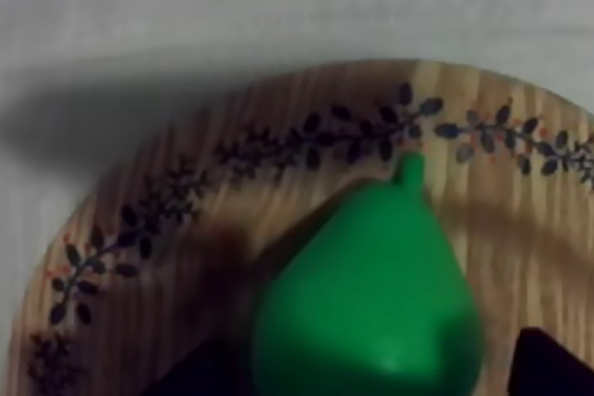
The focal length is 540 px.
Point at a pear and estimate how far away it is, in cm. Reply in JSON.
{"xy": [368, 338], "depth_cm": 15.7}
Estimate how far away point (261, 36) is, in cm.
20.7
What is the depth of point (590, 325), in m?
0.208
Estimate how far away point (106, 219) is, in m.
0.184
